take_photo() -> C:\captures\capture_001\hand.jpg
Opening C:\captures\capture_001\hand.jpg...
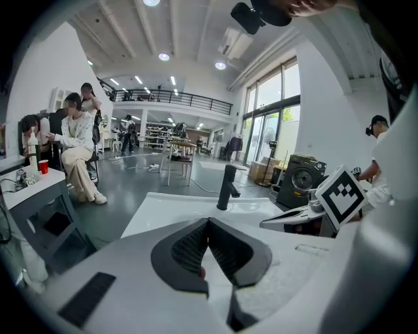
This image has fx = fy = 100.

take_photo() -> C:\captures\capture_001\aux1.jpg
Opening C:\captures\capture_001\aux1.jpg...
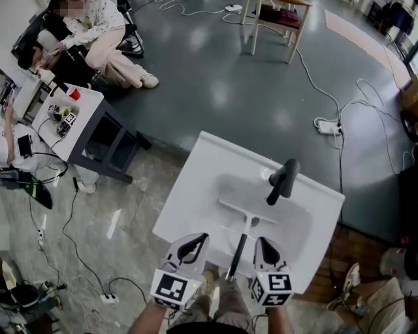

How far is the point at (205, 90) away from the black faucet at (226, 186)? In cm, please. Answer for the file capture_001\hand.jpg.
611 cm.
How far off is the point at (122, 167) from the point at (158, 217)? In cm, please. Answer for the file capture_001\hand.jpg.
222 cm.
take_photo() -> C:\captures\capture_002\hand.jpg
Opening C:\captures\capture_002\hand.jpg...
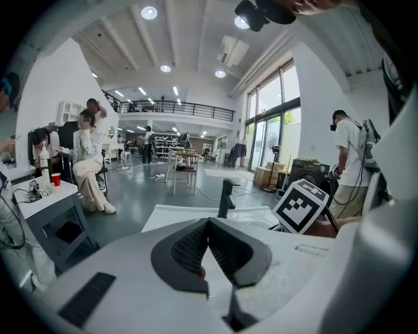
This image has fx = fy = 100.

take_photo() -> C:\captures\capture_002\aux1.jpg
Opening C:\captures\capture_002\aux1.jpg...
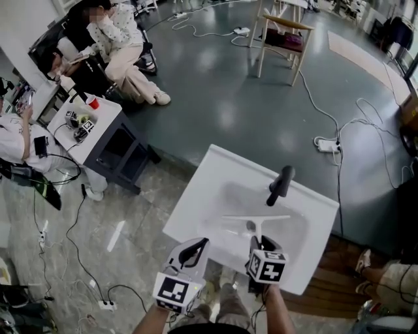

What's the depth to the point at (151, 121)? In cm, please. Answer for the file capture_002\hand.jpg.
473 cm.
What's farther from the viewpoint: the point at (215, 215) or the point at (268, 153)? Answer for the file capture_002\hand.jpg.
The point at (268, 153).
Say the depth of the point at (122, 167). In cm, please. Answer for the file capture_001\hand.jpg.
173 cm.
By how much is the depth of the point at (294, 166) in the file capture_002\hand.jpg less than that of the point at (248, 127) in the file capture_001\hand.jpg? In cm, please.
301 cm.
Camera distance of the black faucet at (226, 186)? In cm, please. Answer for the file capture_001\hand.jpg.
35 cm.
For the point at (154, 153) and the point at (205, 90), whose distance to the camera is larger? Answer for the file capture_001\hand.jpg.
The point at (205, 90).
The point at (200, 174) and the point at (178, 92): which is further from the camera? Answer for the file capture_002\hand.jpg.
The point at (178, 92).
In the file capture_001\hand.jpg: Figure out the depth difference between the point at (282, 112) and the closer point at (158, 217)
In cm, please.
223 cm.
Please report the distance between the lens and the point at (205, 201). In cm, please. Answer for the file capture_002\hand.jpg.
144 cm.
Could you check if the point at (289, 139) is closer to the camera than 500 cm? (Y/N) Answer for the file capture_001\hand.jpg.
Y.
